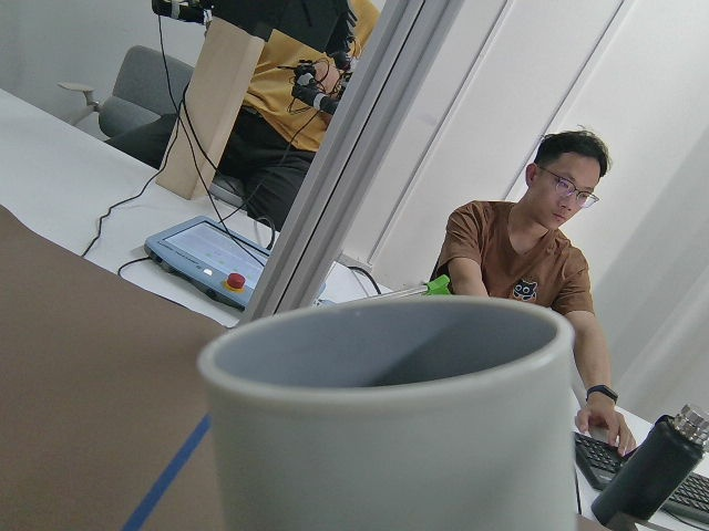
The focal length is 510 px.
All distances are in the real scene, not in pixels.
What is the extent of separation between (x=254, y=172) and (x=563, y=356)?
1.470 metres

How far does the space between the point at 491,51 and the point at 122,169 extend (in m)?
1.686

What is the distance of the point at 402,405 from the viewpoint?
9.8 cm

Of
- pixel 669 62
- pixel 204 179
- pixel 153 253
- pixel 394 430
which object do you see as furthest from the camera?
pixel 669 62

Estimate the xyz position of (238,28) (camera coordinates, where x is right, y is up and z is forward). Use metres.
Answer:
(-0.248, 0.500, 1.084)

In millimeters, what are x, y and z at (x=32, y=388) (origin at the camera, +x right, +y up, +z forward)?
(-256, -99, 404)

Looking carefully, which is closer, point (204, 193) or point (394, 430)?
point (394, 430)

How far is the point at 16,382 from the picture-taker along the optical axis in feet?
1.320

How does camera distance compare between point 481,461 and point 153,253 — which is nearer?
point 481,461

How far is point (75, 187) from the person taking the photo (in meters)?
0.995

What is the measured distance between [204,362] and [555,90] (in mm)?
2429

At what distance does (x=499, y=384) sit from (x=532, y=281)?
1506mm

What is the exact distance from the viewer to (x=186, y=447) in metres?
0.422

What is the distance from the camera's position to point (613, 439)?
1.056 meters

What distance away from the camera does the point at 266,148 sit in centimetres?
152.3

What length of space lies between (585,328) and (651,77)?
1429 mm

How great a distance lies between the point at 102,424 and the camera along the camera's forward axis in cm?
40.4

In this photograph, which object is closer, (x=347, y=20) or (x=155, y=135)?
(x=347, y=20)

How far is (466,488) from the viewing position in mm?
103

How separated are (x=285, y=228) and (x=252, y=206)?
38.43 inches

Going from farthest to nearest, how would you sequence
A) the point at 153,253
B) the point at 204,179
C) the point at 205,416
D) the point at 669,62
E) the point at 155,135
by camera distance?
the point at 669,62 → the point at 155,135 → the point at 204,179 → the point at 153,253 → the point at 205,416

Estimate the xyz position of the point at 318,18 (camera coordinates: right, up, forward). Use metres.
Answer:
(-0.076, 0.502, 1.046)

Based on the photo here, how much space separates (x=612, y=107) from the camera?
222.4 cm
